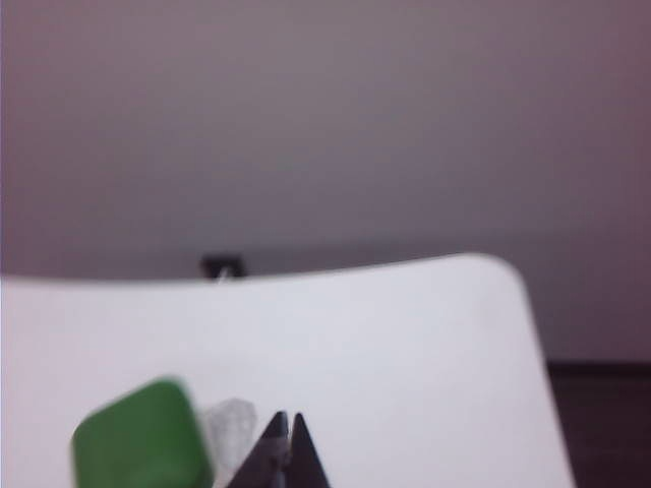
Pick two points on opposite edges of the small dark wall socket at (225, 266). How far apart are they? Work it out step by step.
Actual size ≈ 9.6 cm
Endpoints: (200, 266), (243, 266)
Size in the image = 243 − 200 = 43 px
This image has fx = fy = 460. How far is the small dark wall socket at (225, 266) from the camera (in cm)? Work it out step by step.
Depth = focal length × actual size ÷ size in the image = 460 × 9.6 ÷ 43 = 102.7 cm
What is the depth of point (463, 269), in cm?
48.3
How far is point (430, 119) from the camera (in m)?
0.70
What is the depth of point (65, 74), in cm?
73.0
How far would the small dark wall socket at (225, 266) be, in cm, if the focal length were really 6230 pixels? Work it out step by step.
Depth = focal length × actual size ÷ size in the image = 6230 × 9.6 ÷ 43 = 1390.9 cm
